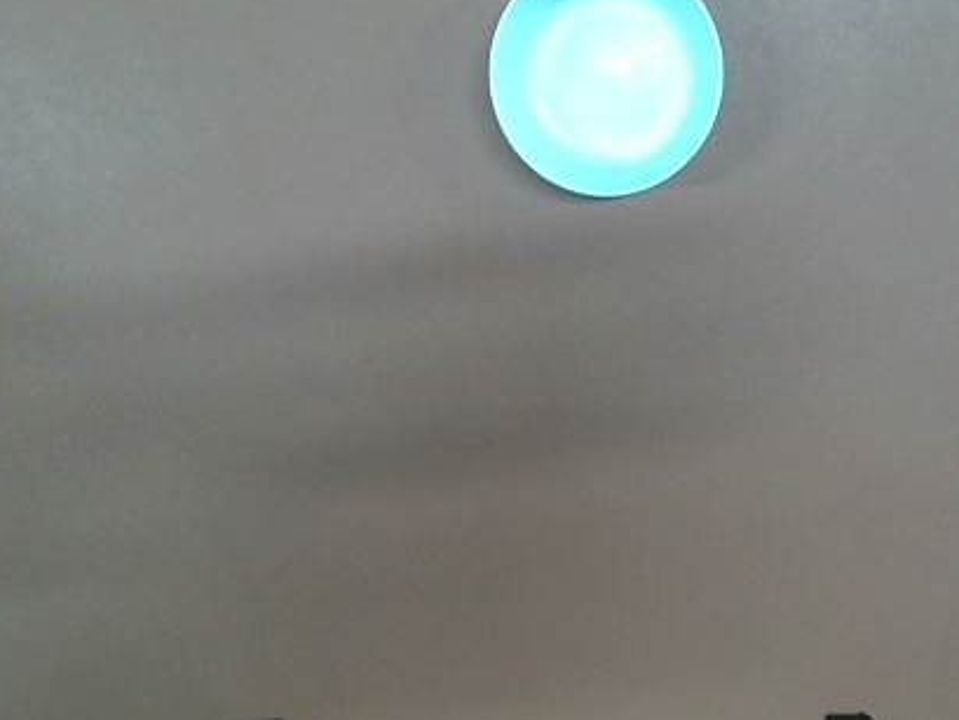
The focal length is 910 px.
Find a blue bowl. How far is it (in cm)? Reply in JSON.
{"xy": [603, 69], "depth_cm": 49.6}
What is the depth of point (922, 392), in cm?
55.1
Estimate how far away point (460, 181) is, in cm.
52.5
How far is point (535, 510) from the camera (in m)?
0.59
